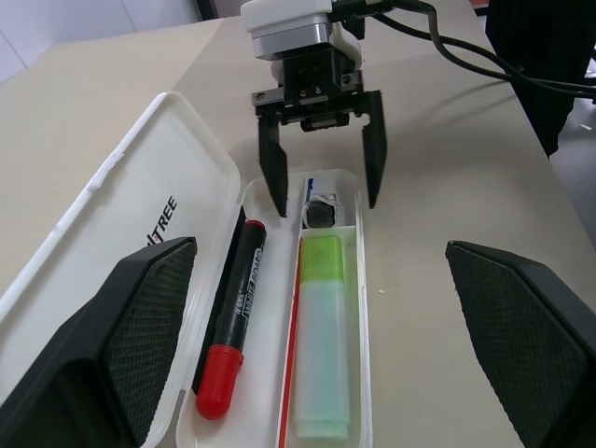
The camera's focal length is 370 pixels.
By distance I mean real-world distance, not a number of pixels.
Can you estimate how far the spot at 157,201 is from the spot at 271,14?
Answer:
Approximately 12 centimeters
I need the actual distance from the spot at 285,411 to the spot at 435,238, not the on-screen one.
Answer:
Approximately 14 centimeters
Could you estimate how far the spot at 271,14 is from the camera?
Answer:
Approximately 19 centimeters
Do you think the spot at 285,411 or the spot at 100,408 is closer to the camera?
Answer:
The spot at 100,408
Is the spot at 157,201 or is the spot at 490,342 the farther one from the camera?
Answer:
The spot at 157,201
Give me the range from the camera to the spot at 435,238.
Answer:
Approximately 23 centimeters
